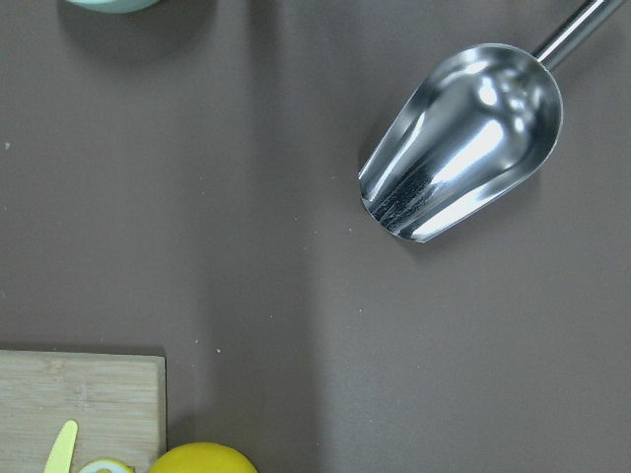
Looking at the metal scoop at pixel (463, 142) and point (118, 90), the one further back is point (118, 90).
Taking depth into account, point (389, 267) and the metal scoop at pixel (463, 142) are eleven centimetres apart.
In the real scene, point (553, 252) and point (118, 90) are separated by thirty-six centimetres, point to point.
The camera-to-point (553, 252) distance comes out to thirty-four centimetres.
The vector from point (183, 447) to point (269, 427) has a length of seven centimetres.
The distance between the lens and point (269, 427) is thirty-seven centimetres.
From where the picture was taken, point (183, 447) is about thirty-five centimetres away.
